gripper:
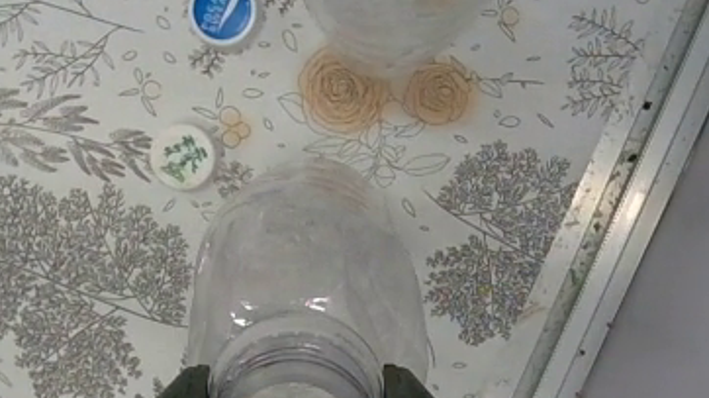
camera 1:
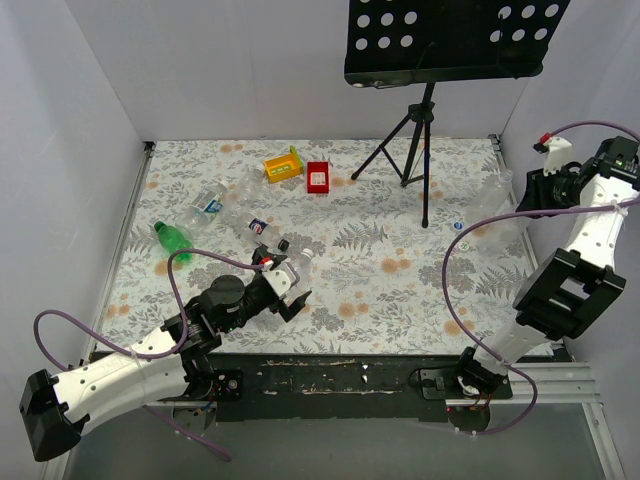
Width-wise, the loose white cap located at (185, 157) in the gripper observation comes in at 29 mm.
